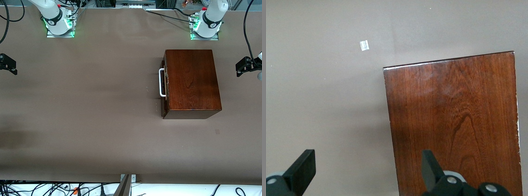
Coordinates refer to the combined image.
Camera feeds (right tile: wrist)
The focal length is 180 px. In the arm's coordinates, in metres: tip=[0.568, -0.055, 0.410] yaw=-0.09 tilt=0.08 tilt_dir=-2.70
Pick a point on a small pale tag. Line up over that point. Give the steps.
Small pale tag: pixel (364, 45)
Going straight down, the gripper lands at: (385, 88)
Offset right in the image ≈ -0.064 m
Offset up in the image ≈ 0.134 m
Image right, in the arm's axes = (cos(yaw), sin(yaw)) = (cos(-0.09), sin(-0.09)) = (0.996, -0.090)
Image up, in the arm's axes = (-sin(yaw), cos(yaw)) = (0.090, 0.996)
Move = offset right × image right + offset up × image up = -0.064 × (0.996, -0.090) + 0.134 × (0.090, 0.996) = (-0.052, 0.139) m
Goal = tip + move = (0.568, -0.055) + (-0.052, 0.139) = (0.516, 0.084) m
Distance to move = √((-0.052)² + 0.139²) = 0.148 m
Lined up to begin with (within 0.02 m)? 0.148 ≥ 0.02, so no
